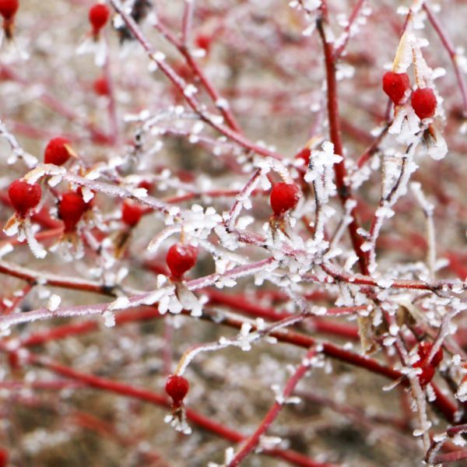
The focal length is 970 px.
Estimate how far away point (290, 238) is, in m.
0.30
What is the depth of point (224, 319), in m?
0.36
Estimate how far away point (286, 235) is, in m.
0.30
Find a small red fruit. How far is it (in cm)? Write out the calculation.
Location: (71, 210)
Edge pixels: (68, 232), (73, 191)
Size in pixels = √((73 - 68)² + (232 - 191)²) = 41 px
Real size ≈ 1.4 cm
Distance = focal length × real size / size in pixels = 970 × 1.4 / 41 = 33.1 cm
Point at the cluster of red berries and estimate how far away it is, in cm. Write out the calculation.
Location: (416, 98)
Edge pixels: (383, 76), (434, 110)
Size in pixels = √((434 - 383)² + (110 - 76)²) = 61 px
Real size ≈ 1.9 cm
Distance = focal length × real size / size in pixels = 970 × 1.9 / 61 = 30.2 cm
